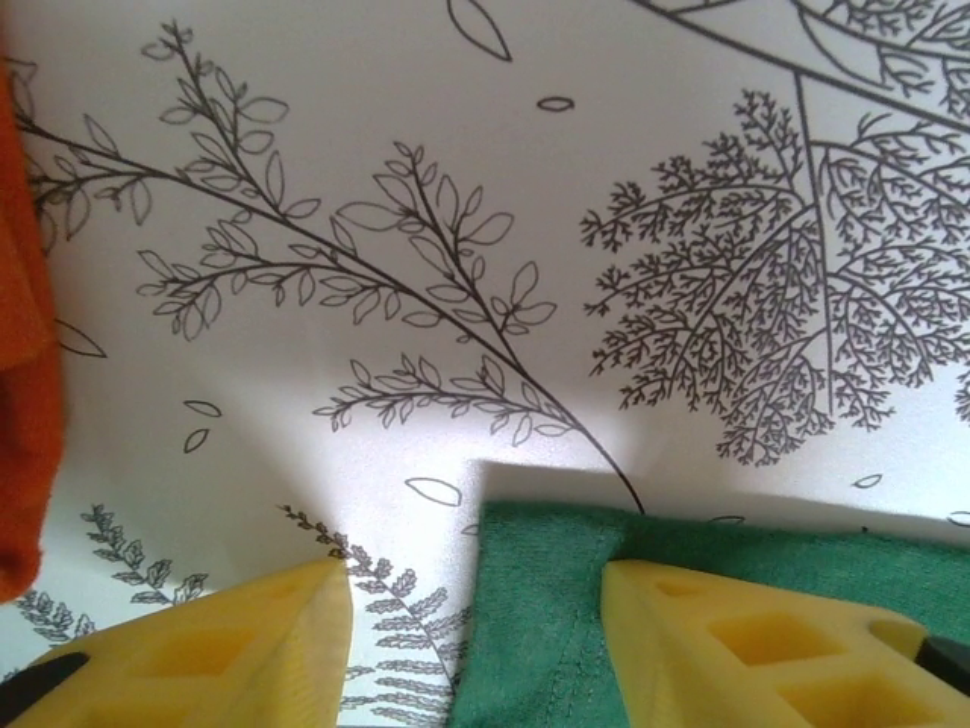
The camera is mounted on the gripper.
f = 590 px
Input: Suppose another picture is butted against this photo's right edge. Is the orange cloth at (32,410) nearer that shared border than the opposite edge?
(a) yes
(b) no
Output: b
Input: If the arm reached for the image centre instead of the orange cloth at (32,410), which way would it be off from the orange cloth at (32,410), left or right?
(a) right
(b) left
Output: a
